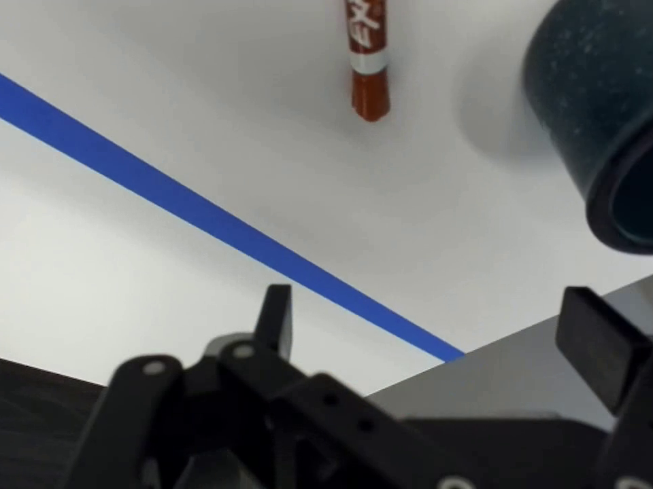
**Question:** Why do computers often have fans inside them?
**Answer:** Fans move hot air away from the parts so they don't overheat.

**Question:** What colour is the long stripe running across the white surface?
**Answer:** Blue

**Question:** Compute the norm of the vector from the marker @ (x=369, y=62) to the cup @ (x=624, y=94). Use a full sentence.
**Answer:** The distance of the marker @ (x=369, y=62) from the cup @ (x=624, y=94) is about 9.9 centimetres.

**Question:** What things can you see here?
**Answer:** A marker, a dark cup, blue tape and black gripper fingers

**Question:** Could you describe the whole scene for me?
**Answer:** A white surface is crossed diagonally by a blue stripe, with a reddish-brown marker near the top and a dark, speckled cup-like object at the right. Black gripper parts reach in from the bottom, and a dark area shows in the lower left corner.

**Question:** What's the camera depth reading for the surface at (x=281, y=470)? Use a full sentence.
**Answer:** From the viewpoint of this photo, the surface at (x=281, y=470) is 9.8 centimetres away.

